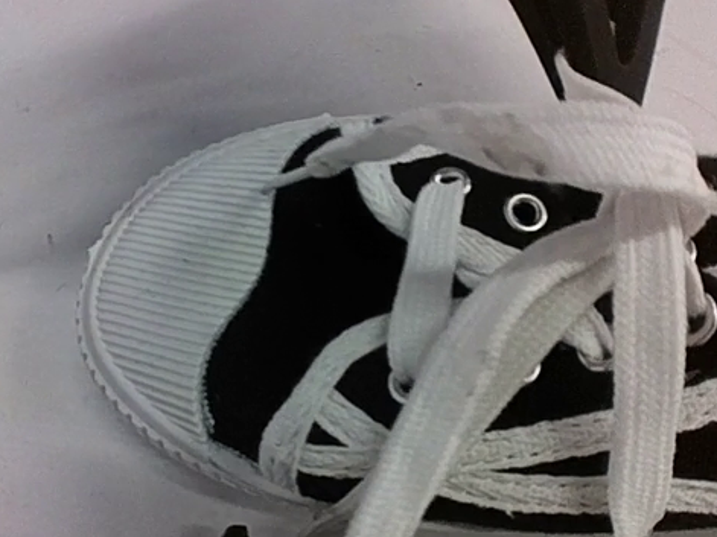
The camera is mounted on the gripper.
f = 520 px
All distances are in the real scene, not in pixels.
Operator: how far apart the point at (350, 373) and the point at (382, 41)
Tell me briefly.
Robot: About 14.0 cm.
Operator: Guess how far the point at (57, 295) is from the lens. Tell me briefly.
Robot: About 14.8 cm.
Operator: Tell me how far into the scene the point at (12, 113) sits, measured from the camera. Answer in a sentence.
Robot: The camera is 19.2 cm from the point at (12, 113).
Operator: What's the depth of the point at (130, 496) in this frame? Tell me briefly.
Robot: Somewhere near 12.0 cm.
Operator: Find the depth of the point at (350, 373). Tell me briefly.
Robot: Around 8.4 cm.
